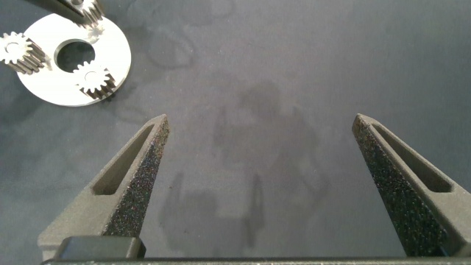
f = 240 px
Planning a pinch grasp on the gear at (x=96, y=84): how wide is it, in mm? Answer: A grasp on the gear at (x=96, y=84) requires a jaw opening of about 41 mm.
